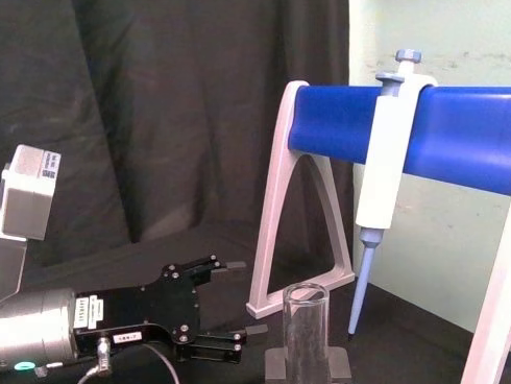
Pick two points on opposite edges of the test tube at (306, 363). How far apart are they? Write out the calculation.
Physical size: about 1.5 cm
Opposite edges: (285, 364), (327, 363)
Size in pixels = sqrt((327 - 285)^2 + (364 - 363)^2) = 42 px
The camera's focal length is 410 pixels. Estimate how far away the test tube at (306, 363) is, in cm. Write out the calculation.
Depth = focal length * physical size / size in pixels = 410 * 1.5 / 42 = 14.6 cm
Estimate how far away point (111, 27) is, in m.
0.635
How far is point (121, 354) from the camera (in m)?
0.465
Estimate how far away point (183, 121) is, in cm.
73.9
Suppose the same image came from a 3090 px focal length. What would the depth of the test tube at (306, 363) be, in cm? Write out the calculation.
Depth = focal length * physical size / size in pixels = 3090 * 1.5 / 42 = 110.4 cm
